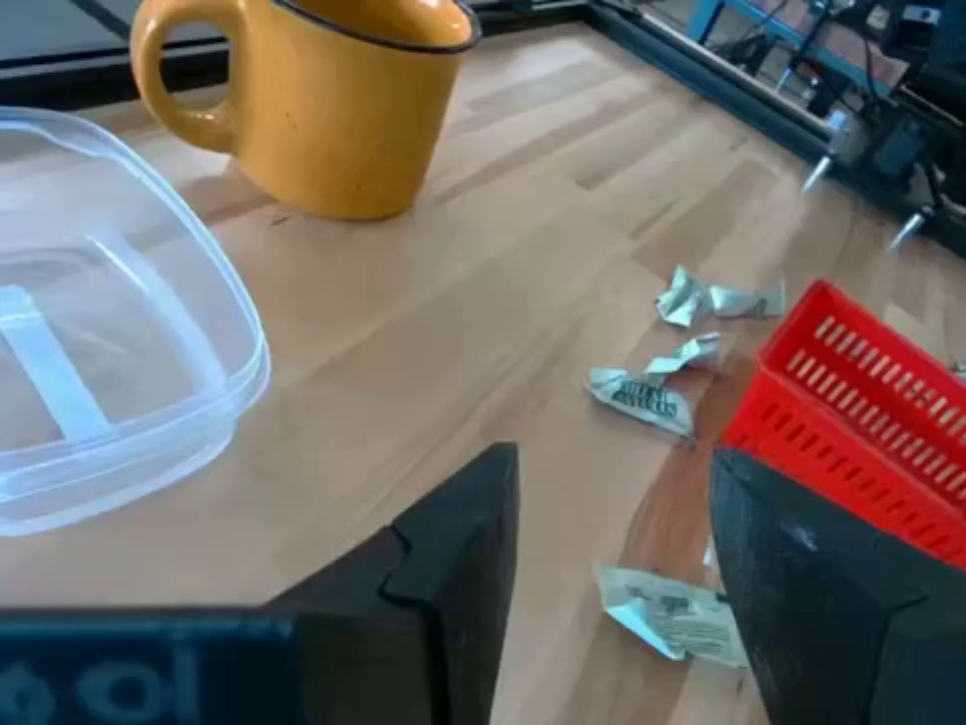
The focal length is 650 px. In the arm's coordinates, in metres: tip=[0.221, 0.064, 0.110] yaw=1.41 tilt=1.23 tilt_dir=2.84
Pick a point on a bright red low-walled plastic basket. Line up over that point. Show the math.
Bright red low-walled plastic basket: at (932, 462)
Going straight down, the gripper lands: below the image
Error right in the image ≈ 0.242 m
Error up in the image ≈ 0.162 m
Image right, in the arm's axes = (cos(yaw), sin(yaw)) = (cos(1.41), sin(1.41)) = (0.160, 0.987)
Image up, in the arm's axes = (-sin(yaw), cos(yaw)) = (-0.987, 0.160)
Move = error right × image right + error up × image up = 0.242 × (0.160, 0.987) + 0.162 × (-0.987, 0.160) = (-0.121, 0.265) m
Target = tip + move = (0.221, 0.064) + (-0.121, 0.265) = (0.100, 0.329) m
Length of the move = √((-0.121)² + 0.265²) = 0.291 m
Lined up before the move (within 0.02 m)? 0.291 ≥ 0.02, so no
